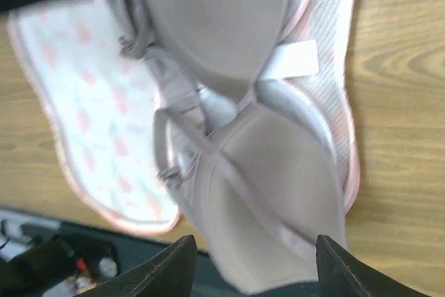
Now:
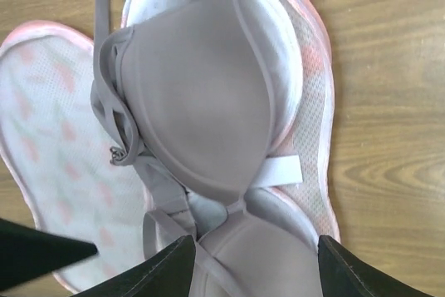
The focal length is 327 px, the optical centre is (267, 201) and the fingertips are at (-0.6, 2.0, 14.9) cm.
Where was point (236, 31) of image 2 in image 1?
out of view
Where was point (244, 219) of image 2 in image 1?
[254, 109]
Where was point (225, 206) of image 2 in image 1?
[235, 103]
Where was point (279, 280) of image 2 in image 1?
[287, 178]
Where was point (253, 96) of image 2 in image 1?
out of view
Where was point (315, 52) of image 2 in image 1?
out of view
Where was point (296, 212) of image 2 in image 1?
[310, 107]
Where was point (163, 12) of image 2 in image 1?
out of view
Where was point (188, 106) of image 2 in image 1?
out of view
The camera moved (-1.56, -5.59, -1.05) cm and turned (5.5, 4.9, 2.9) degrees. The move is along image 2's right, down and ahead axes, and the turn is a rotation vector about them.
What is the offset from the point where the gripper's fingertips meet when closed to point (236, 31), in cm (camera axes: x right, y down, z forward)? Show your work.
In image 1: out of view, so can't triangulate
Depth ≈ 21.3 cm
Right of the camera = (x - centre x) * depth / focal length = (236 - 267) * 21.3 / 327 = -2.0 cm
Down from the camera = (y - centre y) * depth / focal length = (31 - 201) * 21.3 / 327 = -11.1 cm
From the fingertips = (right, down, depth) - fingertips = (-2.0, -11.1, 21.3) - (-0.6, 2.0, 14.9) = (-1.4, -13.1, 6.4) cm
Between the fingers? no
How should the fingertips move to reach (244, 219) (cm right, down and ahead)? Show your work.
In image 1: (254, 109)
Lens distortion: small
Corrected for the turn = (254, 109) rotated by (-5.5, -4.9, -2.9) degrees = (223, 143)
Parallax in y = 143 - 219 = -76 px
Pixels from centre = 143 - 201 = -58 px
Depth = (focal length * move down - pixels from centre * move ahead) / parallax = (327 * (-5.59) - (-58) * (-1.05)) / (-76) = (-1827.93 - 60.9) / (-76) = -1888.83 / (-76) = 24.9 cm
Right of the camera = (x - centre x) * depth / focal length = (244 - 267) * 24.9 / 327 = -1.8 cm
Down from the camera = (y - centre y) * depth / focal length = (219 - 201) * 24.9 / 327 = 1.4 cm
From the fingertips = (right, down, depth) - fingertips = (-1.8, 1.4, 24.9) - (-0.6, 2.0, 14.9) = (-1.2, -0.6, 10.0) cm
Between the fingers? no
